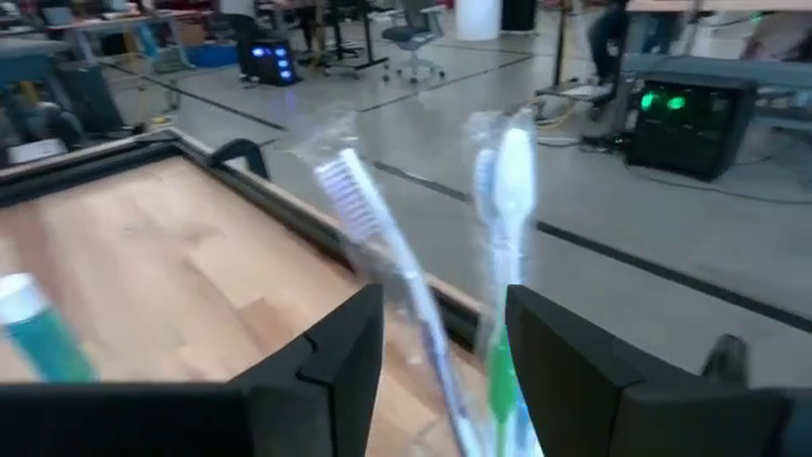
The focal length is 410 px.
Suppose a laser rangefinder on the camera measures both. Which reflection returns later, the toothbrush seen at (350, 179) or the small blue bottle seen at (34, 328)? the small blue bottle
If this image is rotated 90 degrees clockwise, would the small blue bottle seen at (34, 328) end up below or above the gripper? above
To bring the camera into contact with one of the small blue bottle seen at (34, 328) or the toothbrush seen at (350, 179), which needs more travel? the small blue bottle
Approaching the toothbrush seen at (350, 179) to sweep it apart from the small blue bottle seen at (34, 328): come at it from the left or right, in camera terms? left
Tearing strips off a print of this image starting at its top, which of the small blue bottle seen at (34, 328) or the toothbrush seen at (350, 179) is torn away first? the toothbrush
